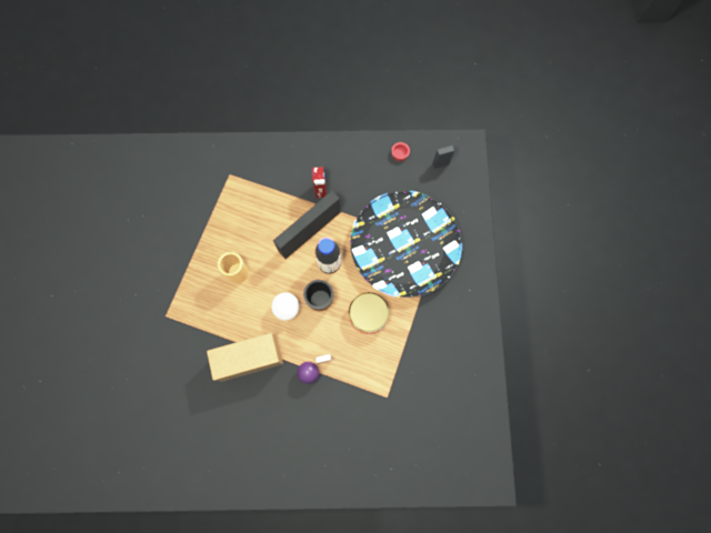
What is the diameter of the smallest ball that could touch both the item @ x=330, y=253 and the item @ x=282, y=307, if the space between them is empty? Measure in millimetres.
82 millimetres.
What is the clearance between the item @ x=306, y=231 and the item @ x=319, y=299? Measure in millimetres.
88 millimetres.
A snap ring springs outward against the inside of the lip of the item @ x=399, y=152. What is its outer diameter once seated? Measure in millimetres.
32 millimetres.
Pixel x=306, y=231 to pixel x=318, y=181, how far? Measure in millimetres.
108 millimetres.
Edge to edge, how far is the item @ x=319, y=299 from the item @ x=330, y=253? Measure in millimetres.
29 millimetres.
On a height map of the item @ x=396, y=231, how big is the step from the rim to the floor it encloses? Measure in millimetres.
22 millimetres.
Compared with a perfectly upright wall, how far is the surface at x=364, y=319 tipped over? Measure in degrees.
90°.
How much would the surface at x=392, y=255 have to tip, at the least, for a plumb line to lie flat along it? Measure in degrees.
90°.
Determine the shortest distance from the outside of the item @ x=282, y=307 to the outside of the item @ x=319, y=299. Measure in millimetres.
16 millimetres.
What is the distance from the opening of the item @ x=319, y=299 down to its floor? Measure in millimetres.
63 millimetres.
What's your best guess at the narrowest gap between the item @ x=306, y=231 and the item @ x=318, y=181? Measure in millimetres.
26 millimetres.
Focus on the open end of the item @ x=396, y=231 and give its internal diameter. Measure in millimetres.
236 millimetres.
